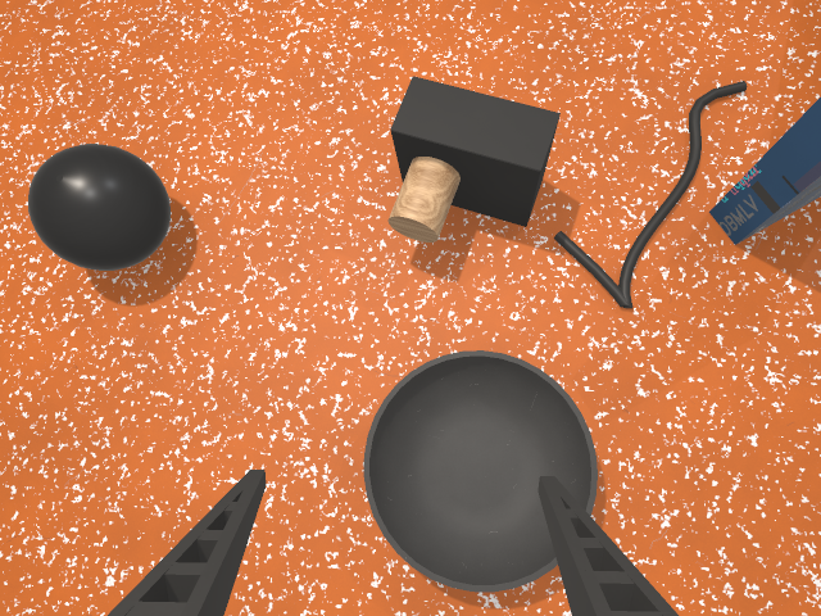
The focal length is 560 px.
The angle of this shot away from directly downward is 16 degrees.
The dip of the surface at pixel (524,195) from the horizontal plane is 90 degrees.
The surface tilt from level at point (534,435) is 28 degrees.
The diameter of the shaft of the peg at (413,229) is 30 millimeters.
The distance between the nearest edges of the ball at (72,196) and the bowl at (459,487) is 169 millimeters.
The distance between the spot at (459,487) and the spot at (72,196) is 260 millimeters.
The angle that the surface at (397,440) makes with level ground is 46 degrees.
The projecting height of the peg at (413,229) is 38 millimeters.
